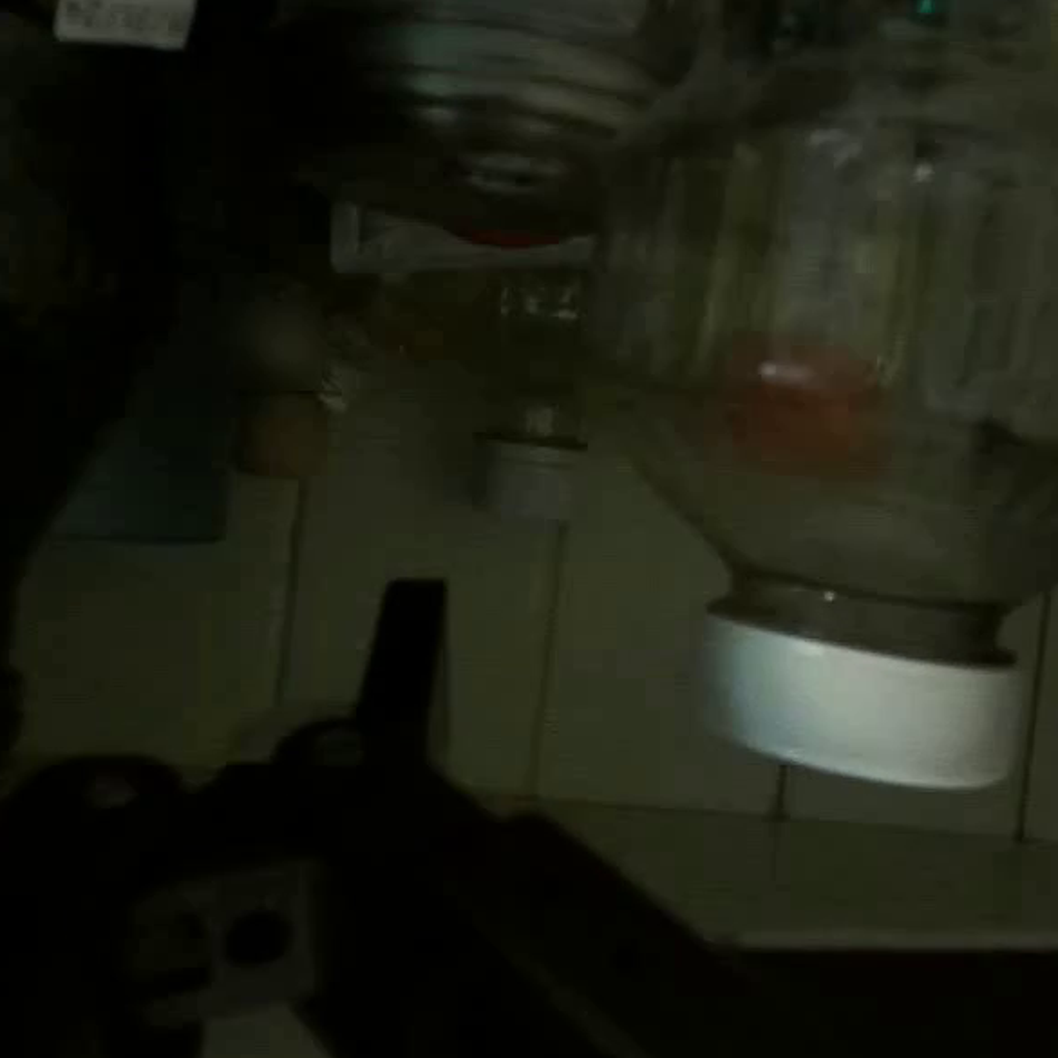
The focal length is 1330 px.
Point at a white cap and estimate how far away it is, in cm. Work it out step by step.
Position in the image: (883, 718)
Opposite edges: (702, 680), (1019, 738)
Span in pixels = √((1019 − 702)² + (738 − 680)²) = 322 px
Real span ≈ 3.7 cm
Depth = focal length × real span ÷ span in pixels = 1330 × 3.7 ÷ 322 = 15.3 cm
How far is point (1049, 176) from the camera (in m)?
0.136
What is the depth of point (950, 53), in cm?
14.0
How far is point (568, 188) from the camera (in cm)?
20.3
